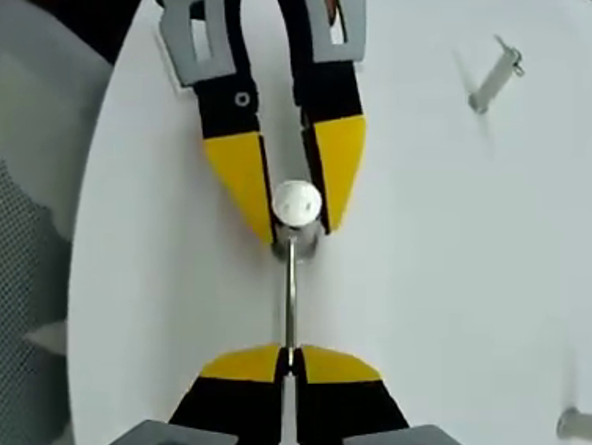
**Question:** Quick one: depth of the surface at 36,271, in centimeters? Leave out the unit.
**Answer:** 17.8

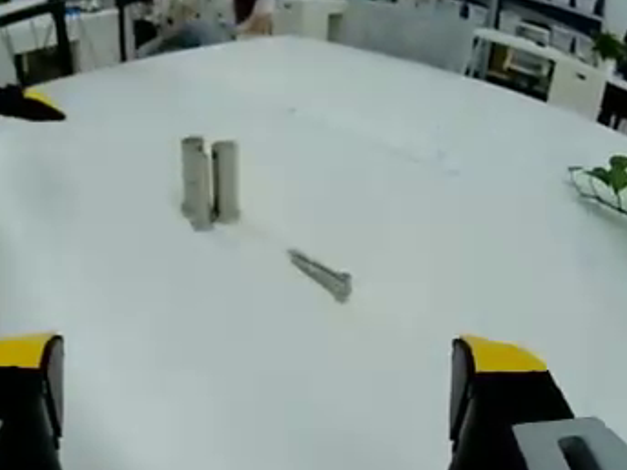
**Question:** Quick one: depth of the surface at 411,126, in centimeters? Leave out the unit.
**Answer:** 53.8

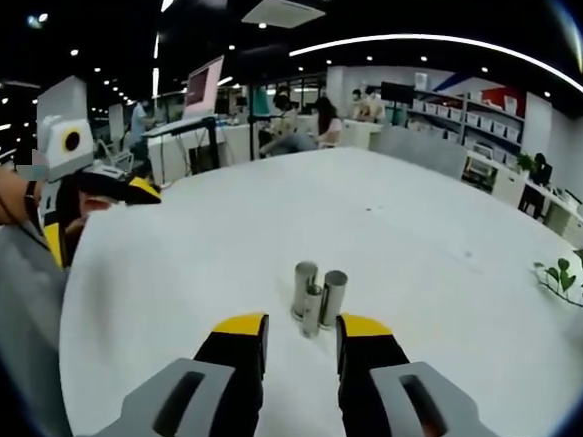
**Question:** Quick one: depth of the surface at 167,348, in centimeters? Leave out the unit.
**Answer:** 15.4

